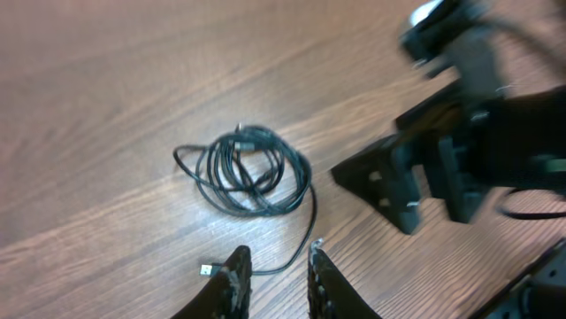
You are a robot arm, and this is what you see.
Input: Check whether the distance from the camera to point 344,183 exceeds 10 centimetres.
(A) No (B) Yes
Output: (B) Yes
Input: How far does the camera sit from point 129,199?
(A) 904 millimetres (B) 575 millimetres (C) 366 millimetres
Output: (C) 366 millimetres
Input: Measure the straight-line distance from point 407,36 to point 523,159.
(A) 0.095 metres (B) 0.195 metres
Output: (A) 0.095 metres
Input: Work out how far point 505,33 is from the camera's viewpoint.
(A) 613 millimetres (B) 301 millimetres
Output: (A) 613 millimetres
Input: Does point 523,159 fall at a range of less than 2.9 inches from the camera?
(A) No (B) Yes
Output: (A) No
